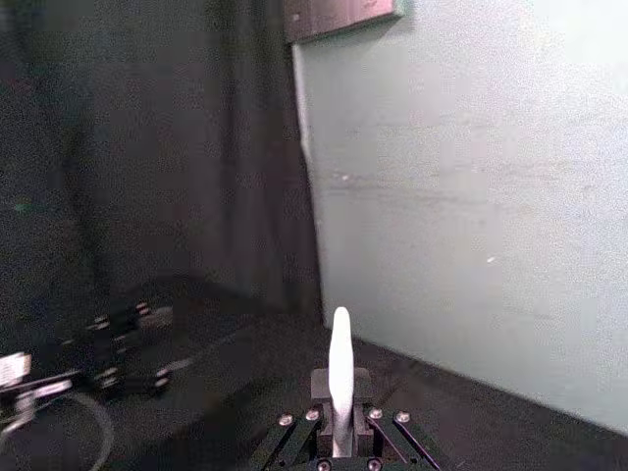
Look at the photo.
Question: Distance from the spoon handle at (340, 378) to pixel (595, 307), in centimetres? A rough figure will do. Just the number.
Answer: 64

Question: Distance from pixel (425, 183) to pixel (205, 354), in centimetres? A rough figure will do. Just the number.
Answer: 49

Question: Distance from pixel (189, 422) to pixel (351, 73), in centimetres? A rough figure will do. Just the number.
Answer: 67

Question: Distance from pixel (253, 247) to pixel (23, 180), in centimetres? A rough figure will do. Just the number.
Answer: 46

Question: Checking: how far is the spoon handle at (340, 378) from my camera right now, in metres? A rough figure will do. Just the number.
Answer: 0.14

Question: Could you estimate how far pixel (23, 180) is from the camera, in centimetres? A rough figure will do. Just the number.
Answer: 65

